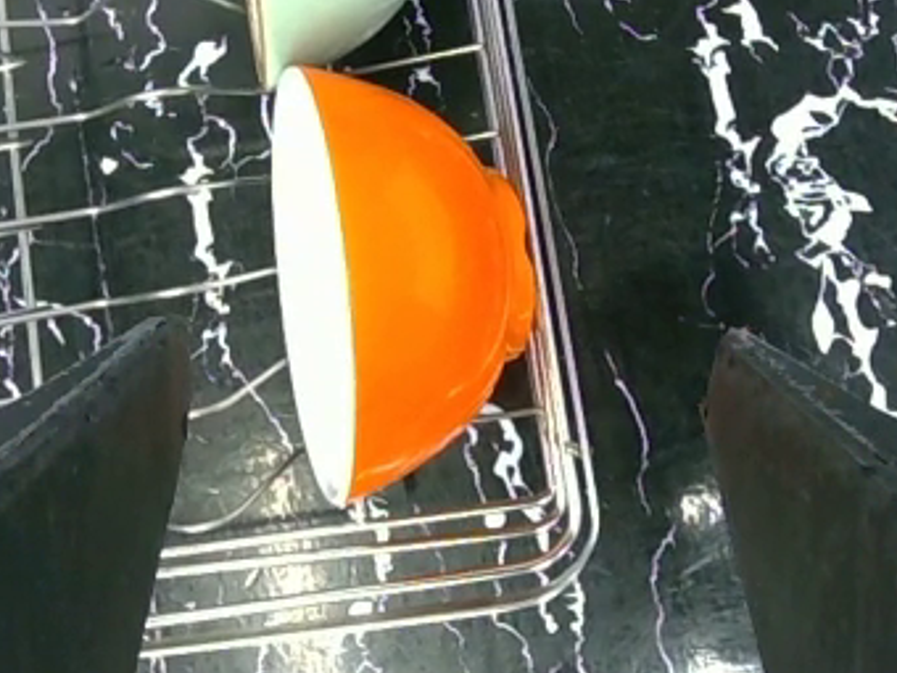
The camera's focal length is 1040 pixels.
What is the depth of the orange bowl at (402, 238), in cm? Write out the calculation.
True size ≈ 9.4 cm
Edge pixels: (390, 93), (421, 464)
Apparent size = sqrt((421 - 390)^2 + (464 - 93)^2) = 372 px
Depth = focal length * true size / apparent size = 1040 * 9.4 / 372 = 26.3 cm
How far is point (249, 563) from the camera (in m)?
0.36
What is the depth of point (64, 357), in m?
0.38
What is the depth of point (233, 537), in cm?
36.3
